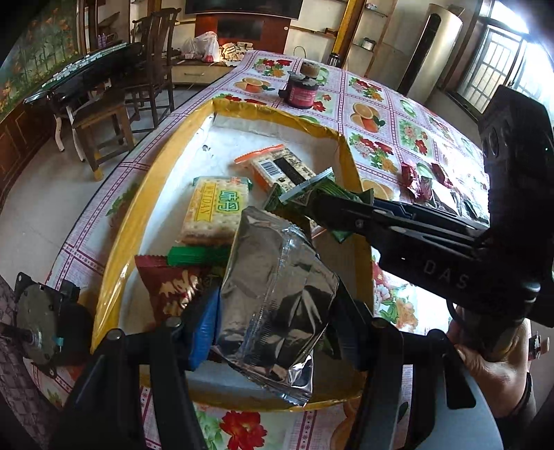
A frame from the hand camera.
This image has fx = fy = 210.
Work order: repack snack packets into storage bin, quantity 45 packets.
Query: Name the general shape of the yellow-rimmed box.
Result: Rectangular with rounded corners
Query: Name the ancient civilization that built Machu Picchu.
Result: The Inca civilization built Machu Picchu.
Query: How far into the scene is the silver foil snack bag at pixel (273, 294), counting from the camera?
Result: Roughly 9.9 cm.
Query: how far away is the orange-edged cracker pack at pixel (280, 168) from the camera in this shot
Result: Roughly 21.4 cm.
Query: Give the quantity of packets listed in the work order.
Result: 45 packets
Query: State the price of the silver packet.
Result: Can't tell from the photo
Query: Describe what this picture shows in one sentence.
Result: A black gripper holds a shiny silver packet over a yellow-rimmed white box of packaged items on a table with a floral cloth.
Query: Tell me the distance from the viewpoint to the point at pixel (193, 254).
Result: Roughly 12.5 cm.
